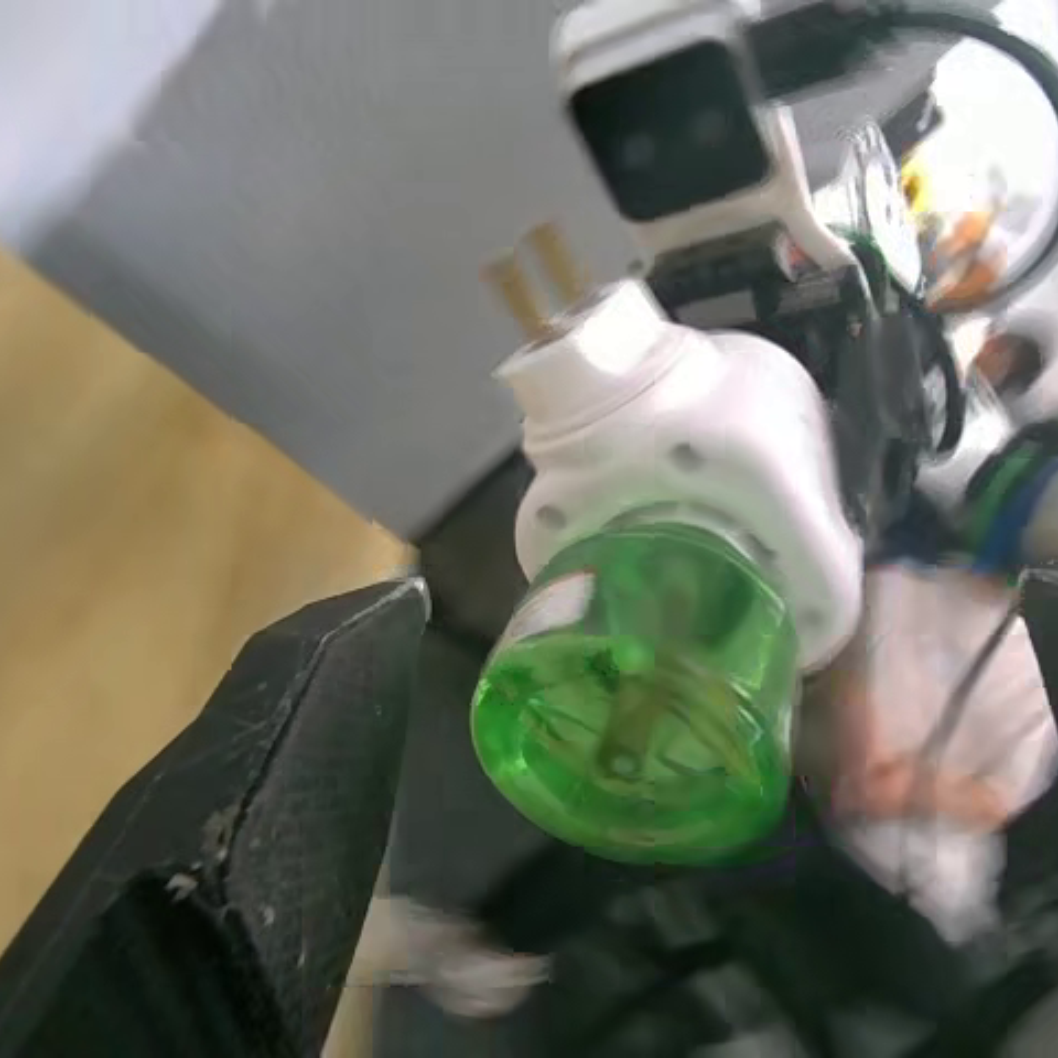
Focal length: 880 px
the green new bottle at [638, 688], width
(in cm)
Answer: 3.9cm wide.
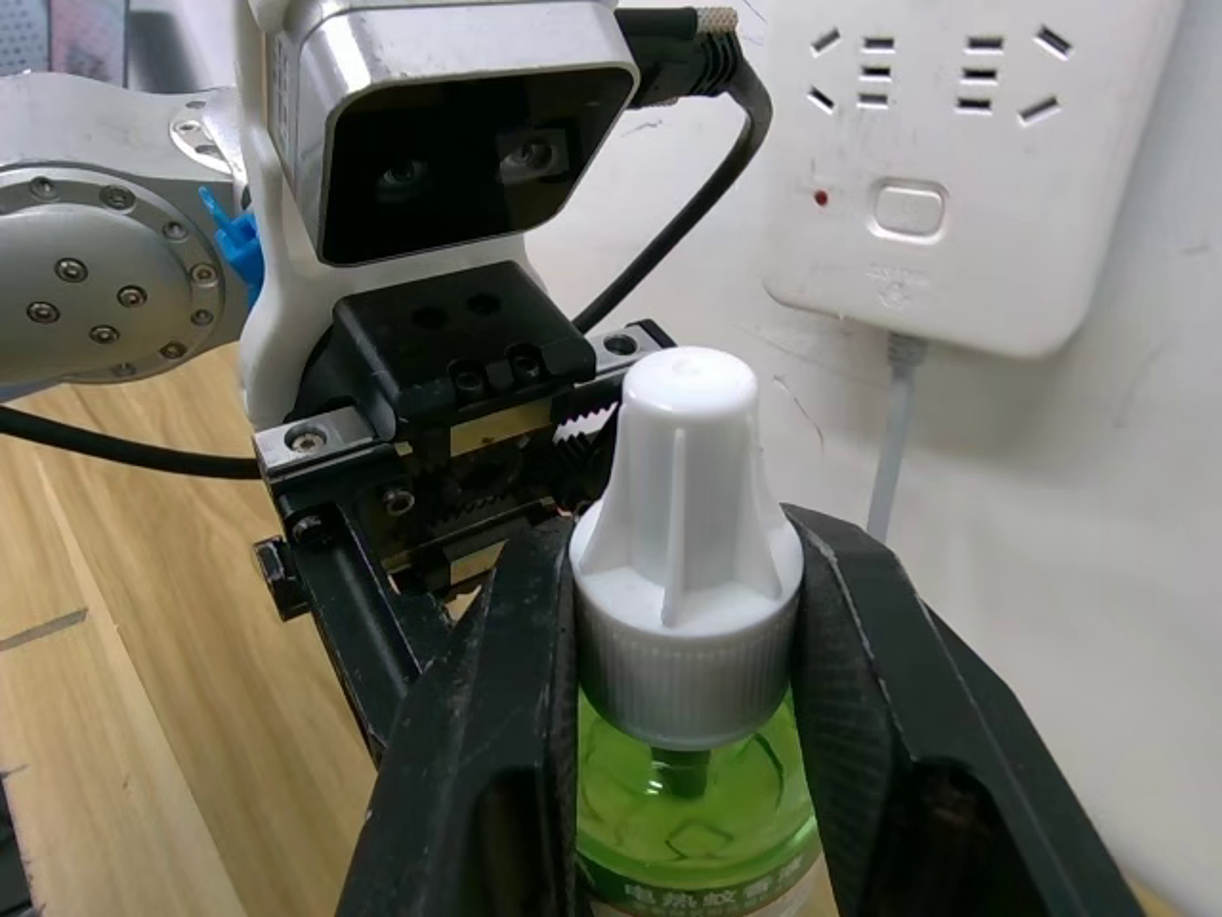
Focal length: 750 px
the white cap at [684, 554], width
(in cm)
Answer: 2.4cm wide.
